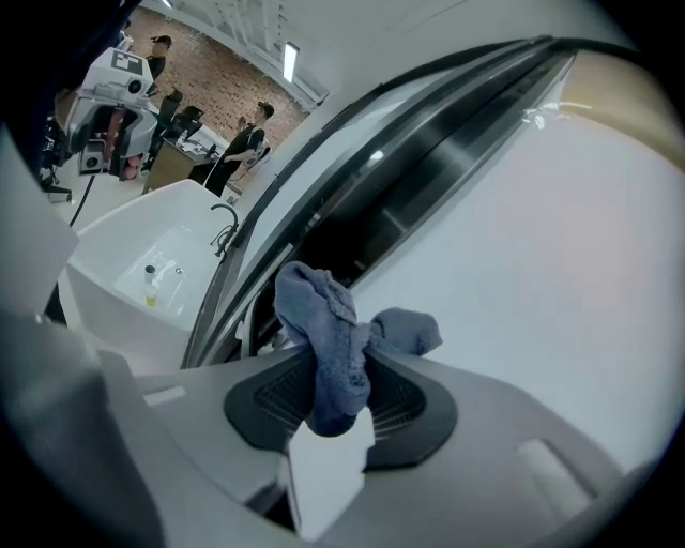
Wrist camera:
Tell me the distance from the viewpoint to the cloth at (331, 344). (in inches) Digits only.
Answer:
3.7
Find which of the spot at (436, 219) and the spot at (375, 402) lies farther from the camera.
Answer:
spot at (436, 219)
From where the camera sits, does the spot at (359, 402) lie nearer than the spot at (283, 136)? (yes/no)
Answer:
yes
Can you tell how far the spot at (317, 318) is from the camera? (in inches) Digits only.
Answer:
3.9
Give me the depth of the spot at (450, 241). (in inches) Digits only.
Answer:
4.8
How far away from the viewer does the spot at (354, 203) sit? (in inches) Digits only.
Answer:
7.3
